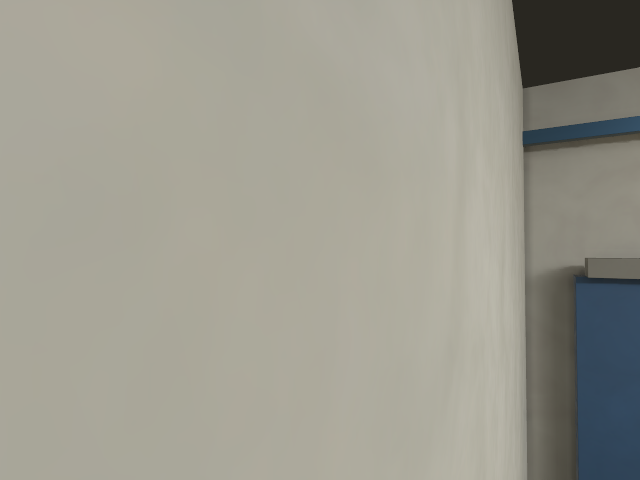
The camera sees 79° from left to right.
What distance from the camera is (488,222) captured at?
2.578 feet

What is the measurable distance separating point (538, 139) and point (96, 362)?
262.4cm

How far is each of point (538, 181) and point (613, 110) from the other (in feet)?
1.73

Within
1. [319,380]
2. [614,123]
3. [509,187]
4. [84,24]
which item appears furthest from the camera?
[614,123]

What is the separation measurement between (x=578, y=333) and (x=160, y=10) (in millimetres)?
2512

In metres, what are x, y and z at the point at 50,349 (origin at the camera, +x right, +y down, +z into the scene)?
(-0.059, 0.024, 0.085)

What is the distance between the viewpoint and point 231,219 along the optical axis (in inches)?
5.30

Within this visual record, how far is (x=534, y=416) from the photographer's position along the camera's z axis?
7.739 ft

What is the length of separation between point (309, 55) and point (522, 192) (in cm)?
236.4

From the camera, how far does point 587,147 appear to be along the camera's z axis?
2249 mm

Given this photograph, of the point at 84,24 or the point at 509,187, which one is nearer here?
the point at 84,24

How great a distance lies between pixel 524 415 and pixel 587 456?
358 mm

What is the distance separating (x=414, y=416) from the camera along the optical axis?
1.057 ft

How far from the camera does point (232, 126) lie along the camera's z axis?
0.445 ft

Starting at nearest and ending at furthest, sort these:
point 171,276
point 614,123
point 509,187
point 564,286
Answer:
point 171,276
point 509,187
point 614,123
point 564,286

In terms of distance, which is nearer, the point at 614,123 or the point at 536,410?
the point at 614,123

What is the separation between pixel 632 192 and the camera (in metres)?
2.14

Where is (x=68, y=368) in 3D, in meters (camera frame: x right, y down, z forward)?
(-0.057, 0.029, 0.088)

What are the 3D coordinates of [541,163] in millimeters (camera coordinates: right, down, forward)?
(1350, -466, 2363)

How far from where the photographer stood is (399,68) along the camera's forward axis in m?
0.30

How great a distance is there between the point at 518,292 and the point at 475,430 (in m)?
1.30

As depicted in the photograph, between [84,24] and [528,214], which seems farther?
[528,214]

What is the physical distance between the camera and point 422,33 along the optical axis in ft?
1.17
